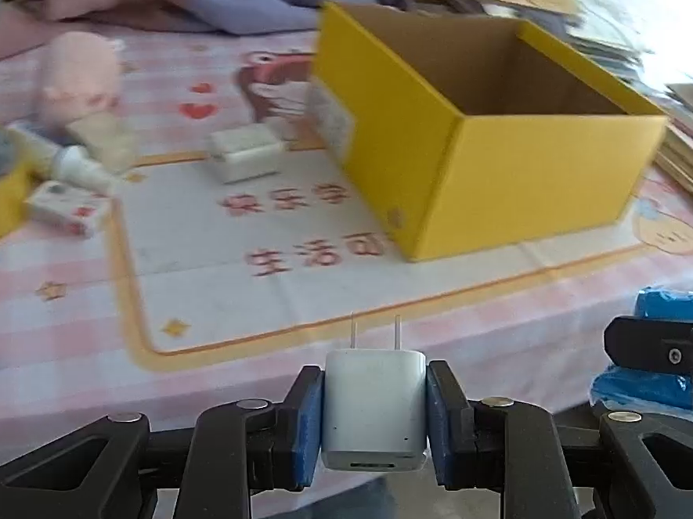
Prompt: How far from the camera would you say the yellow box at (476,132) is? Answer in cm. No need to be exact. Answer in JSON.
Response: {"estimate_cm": 36}

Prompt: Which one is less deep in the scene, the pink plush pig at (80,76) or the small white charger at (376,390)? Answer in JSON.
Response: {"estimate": "small white charger"}

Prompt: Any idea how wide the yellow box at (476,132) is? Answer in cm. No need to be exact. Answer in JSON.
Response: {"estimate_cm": 30}

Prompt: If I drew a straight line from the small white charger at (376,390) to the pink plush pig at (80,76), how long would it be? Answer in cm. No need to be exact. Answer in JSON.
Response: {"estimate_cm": 41}

